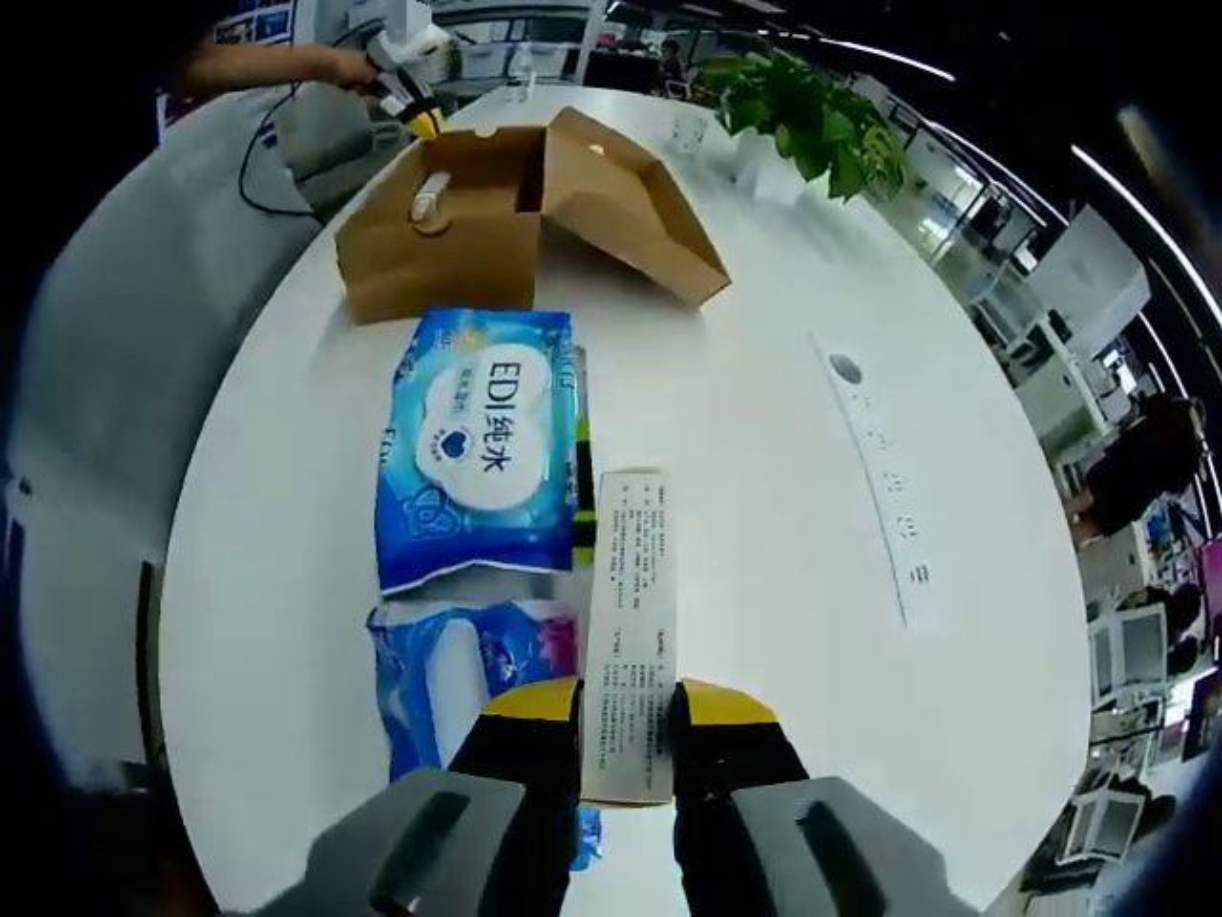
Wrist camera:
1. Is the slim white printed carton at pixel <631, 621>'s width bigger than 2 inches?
No
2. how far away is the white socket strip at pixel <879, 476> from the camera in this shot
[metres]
0.30 metres
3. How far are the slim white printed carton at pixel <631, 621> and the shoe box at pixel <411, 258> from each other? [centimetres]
28 centimetres
